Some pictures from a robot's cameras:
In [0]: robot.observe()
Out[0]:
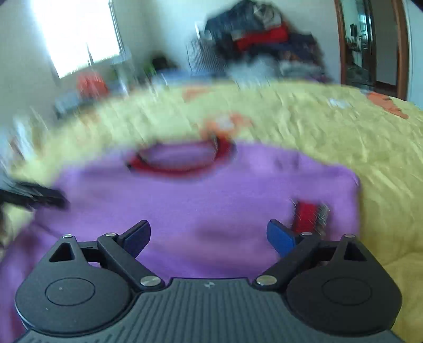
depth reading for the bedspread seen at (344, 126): 26.9 centimeters.
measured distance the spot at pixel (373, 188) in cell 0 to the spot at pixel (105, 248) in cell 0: 24.1 centimeters.
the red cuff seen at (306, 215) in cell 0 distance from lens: 14.9 centimeters.
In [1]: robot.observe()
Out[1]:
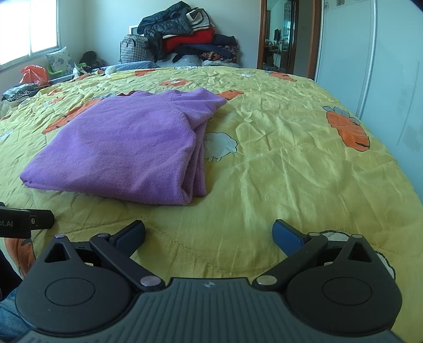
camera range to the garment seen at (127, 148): 19.1 centimeters.
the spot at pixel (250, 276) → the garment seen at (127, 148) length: 16.5 centimeters.
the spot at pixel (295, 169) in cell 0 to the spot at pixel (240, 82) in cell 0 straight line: 51.3 centimeters.
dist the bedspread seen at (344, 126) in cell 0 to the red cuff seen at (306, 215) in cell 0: 22.1 centimeters.
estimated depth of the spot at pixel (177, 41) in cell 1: 173.7 centimeters.
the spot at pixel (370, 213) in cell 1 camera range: 14.5 centimeters.
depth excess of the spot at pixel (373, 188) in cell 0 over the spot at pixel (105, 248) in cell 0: 8.9 centimeters.
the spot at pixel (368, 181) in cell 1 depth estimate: 18.0 centimeters.
